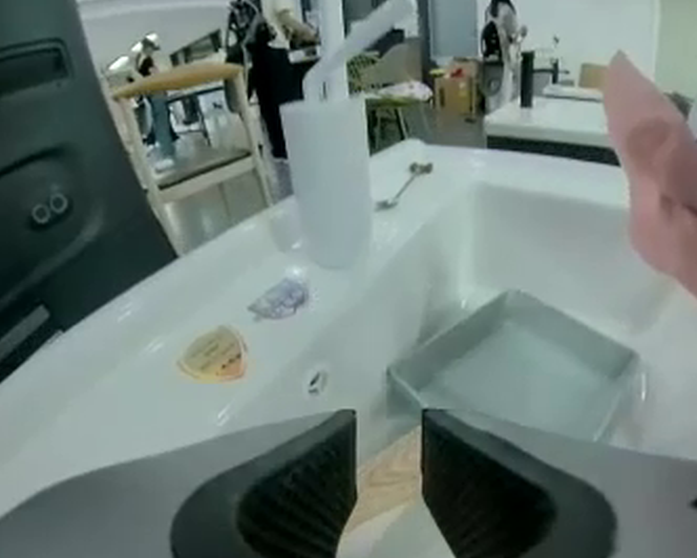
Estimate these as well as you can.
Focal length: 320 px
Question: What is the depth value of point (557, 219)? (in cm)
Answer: 30.4 centimeters.

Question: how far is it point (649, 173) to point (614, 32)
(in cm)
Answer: 530.9 centimeters.

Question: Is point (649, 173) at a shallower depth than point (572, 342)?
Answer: Yep.

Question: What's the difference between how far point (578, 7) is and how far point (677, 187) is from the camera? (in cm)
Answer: 263.2 centimeters.

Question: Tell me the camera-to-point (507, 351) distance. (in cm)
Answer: 31.5 centimeters.

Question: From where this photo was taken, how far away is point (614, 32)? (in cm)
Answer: 264.2 centimeters.

